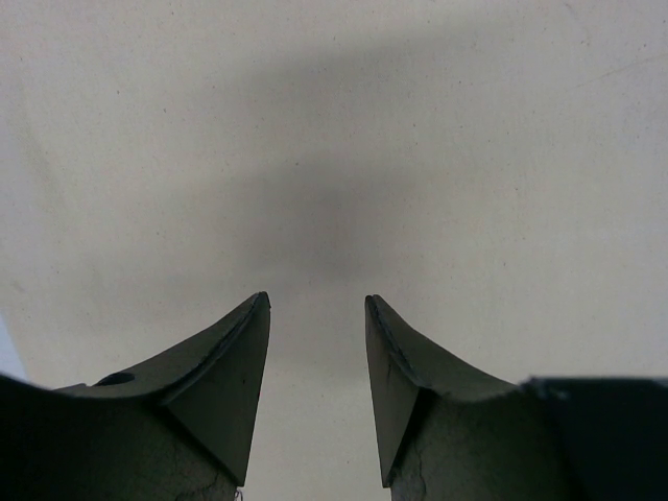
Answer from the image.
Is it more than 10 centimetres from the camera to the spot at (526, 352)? yes
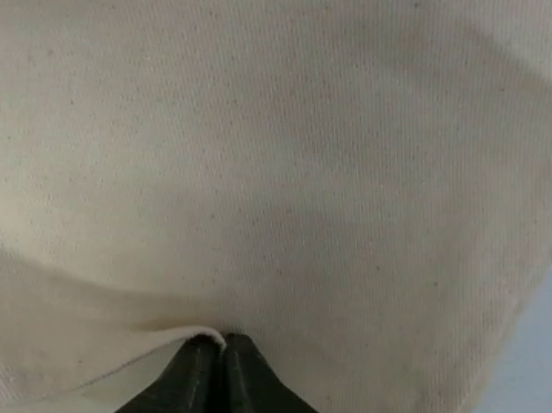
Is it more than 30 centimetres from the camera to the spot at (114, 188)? no
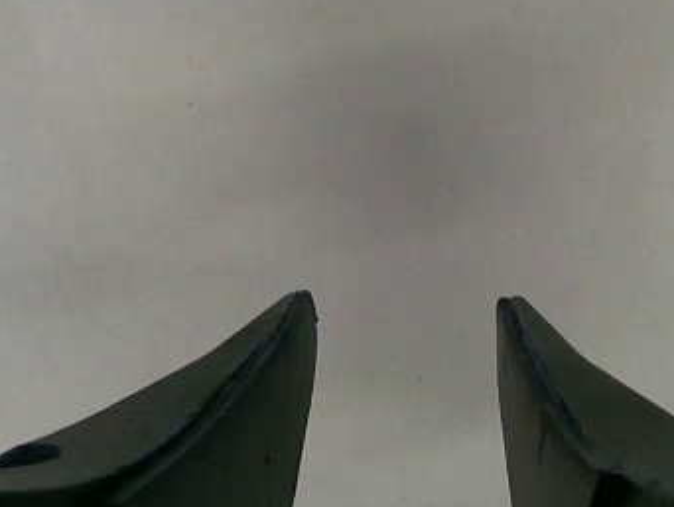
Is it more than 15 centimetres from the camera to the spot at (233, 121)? yes
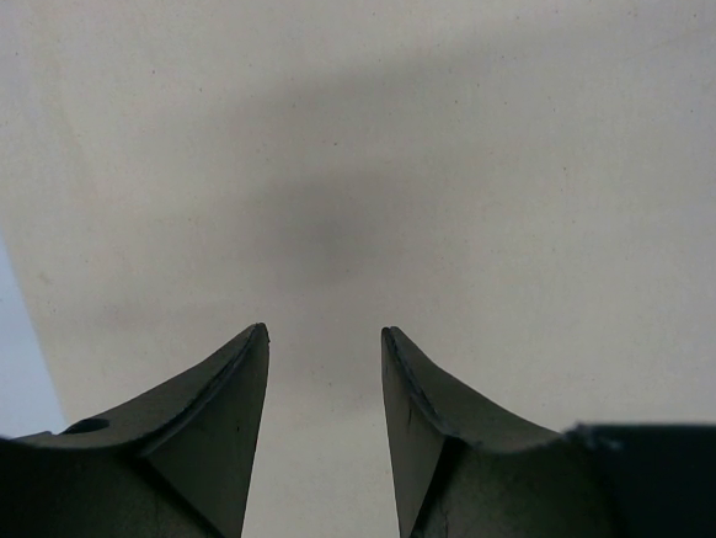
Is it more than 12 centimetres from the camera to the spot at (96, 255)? yes
